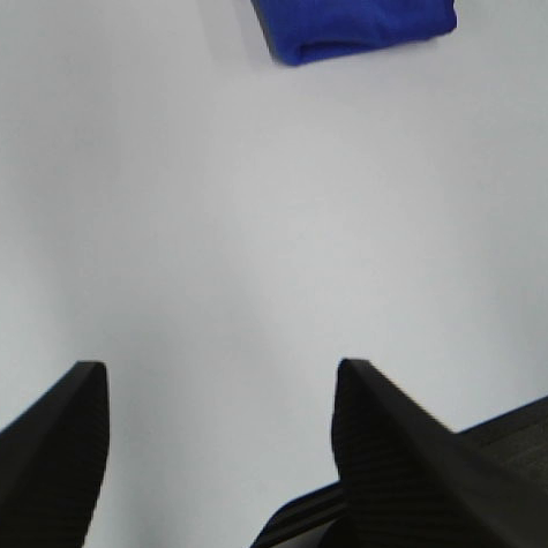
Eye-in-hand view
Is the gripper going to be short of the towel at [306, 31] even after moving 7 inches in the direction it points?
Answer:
yes
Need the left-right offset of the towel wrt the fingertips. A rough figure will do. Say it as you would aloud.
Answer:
right by three inches
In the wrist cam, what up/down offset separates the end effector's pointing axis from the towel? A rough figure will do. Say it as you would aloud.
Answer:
up by three inches
